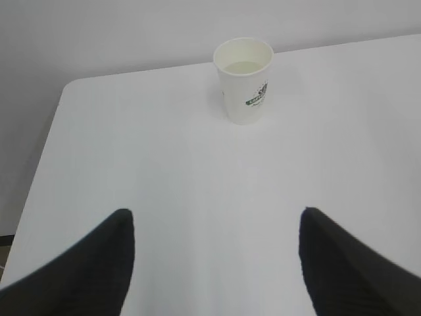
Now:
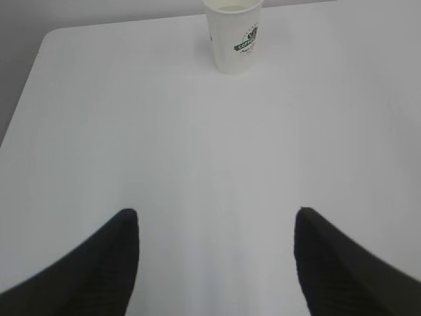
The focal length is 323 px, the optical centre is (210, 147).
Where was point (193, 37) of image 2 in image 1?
[205, 86]
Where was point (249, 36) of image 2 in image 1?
[260, 92]
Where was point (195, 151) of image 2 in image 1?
[210, 206]
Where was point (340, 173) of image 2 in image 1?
[354, 231]
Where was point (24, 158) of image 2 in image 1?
[47, 215]
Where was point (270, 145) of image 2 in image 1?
[283, 200]
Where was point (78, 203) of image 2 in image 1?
hidden
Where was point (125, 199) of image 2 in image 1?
[143, 258]
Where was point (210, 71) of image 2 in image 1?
[222, 121]
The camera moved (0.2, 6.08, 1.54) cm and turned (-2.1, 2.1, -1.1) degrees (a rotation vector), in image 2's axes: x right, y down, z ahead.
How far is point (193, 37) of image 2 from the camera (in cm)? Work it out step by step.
In image 1: (205, 86)
Lens distortion: small
With the camera's turn undone = (205, 86) rotated by (2.1, -2.1, 1.1) degrees = (194, 73)
Disparity in y = 73 - 37 = 36 px
Pixels from centre = 73 - 147 = -74 px
Depth = (focal length * move down - pixels from centre * move ahead) / disparity = (323 * 6.08 - (-74) * 1.54) / 36 = (1963.84 - (-113.96)) / 36 = 2077.8 / 36 = 57.7 cm
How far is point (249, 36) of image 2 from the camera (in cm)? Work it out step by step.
In image 1: (260, 92)
Lens distortion: small
With the camera's turn undone = (260, 92) rotated by (2.1, -2.1, 1.1) degrees = (249, 81)
Disparity in y = 81 - 36 = 45 px
Pixels from centre = 81 - 147 = -66 px
Depth = (focal length * move down - pixels from centre * move ahead) / disparity = (323 * 6.08 - (-66) * 1.54) / 45 = (1963.84 - (-101.64)) / 45 = 2065.48 / 45 = 45.9 cm
